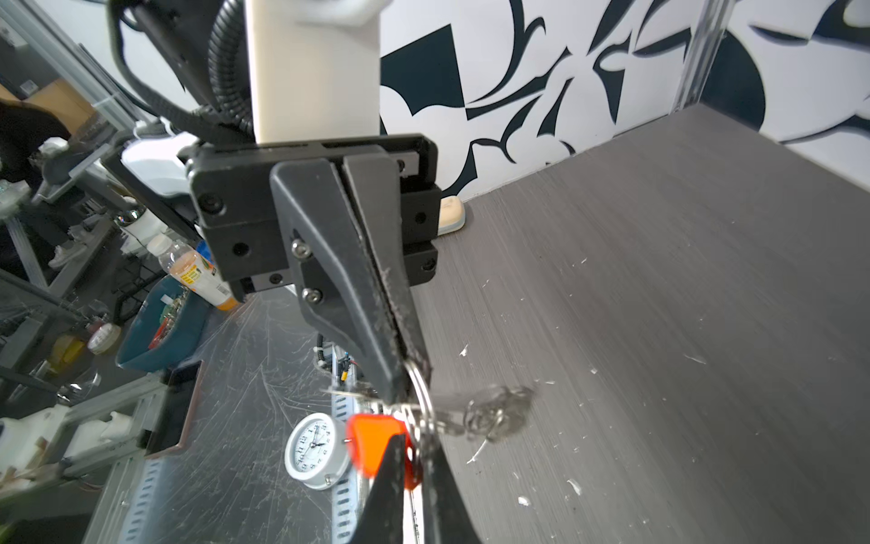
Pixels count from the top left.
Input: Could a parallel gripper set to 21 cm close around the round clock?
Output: yes
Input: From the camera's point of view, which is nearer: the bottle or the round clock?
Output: the round clock
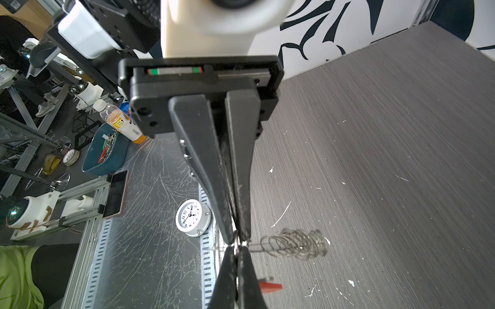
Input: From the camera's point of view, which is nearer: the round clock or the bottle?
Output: the round clock
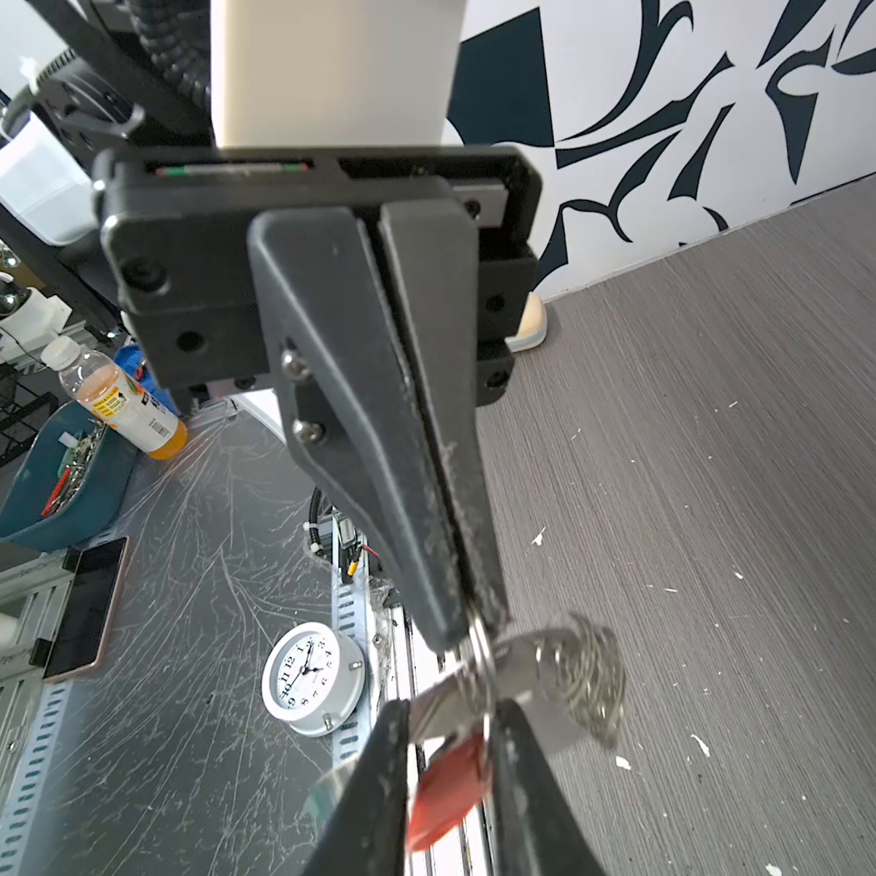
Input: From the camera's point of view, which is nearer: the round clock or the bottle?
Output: the round clock
